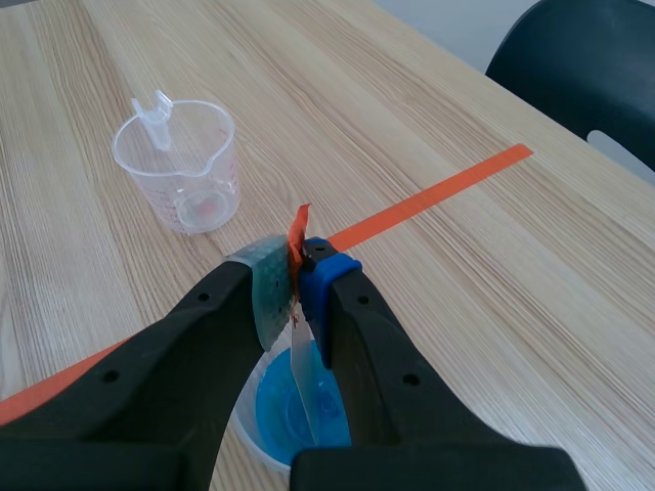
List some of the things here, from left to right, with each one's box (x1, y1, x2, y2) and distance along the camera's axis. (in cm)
- orange tape strip: [0, 144, 532, 425]; 28.4 cm
- clear plastic measuring cup: [112, 90, 238, 234]; 36.4 cm
- dark chair: [486, 0, 655, 171]; 50.5 cm

